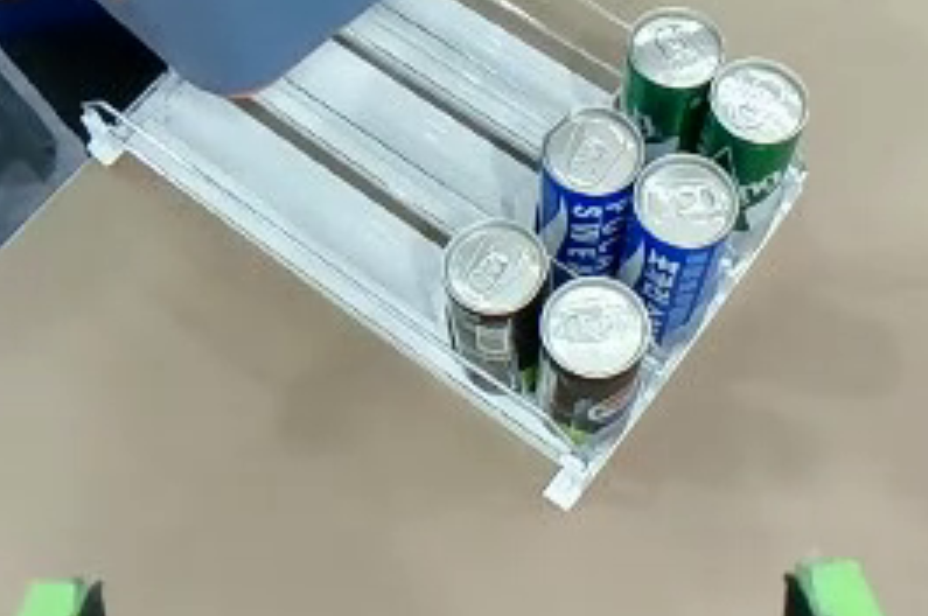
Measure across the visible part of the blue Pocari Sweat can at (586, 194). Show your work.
True size: about 4.5 cm
Endpoints: (540, 185), (630, 203)
Apparent size = sqrt((630 - 540)^2 + (203 - 185)^2) = 92 px
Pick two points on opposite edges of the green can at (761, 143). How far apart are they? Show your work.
True size: about 4.7 cm
Endpoints: (706, 132), (795, 151)
Apparent size = sqrt((795 - 706)^2 + (151 - 132)^2) = 91 px
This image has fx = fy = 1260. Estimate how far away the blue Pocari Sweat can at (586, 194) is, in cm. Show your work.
Depth = focal length * true size / apparent size = 1260 * 4.5 / 92 = 61.6 cm
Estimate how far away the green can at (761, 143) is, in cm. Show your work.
Depth = focal length * true size / apparent size = 1260 * 4.7 / 91 = 65.1 cm
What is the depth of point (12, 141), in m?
1.763
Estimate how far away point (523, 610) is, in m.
0.651
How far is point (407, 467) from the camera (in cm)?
69.1
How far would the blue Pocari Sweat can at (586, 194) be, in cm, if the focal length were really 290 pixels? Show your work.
Depth = focal length * true size / apparent size = 290 * 4.5 / 92 = 14.2 cm
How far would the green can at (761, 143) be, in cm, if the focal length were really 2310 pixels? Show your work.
Depth = focal length * true size / apparent size = 2310 * 4.7 / 91 = 119.3 cm
